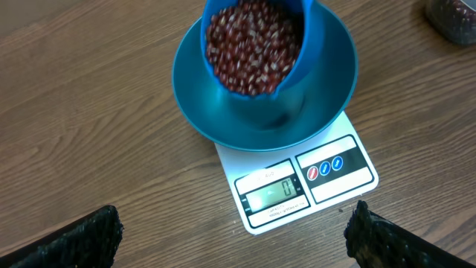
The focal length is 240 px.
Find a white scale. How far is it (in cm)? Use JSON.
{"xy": [290, 182], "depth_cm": 26.4}
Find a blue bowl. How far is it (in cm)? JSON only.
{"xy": [266, 125], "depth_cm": 27.4}
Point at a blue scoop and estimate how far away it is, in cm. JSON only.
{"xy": [313, 39], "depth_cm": 16.0}
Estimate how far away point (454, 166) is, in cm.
26.0
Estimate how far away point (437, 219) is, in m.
0.247
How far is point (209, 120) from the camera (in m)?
0.255
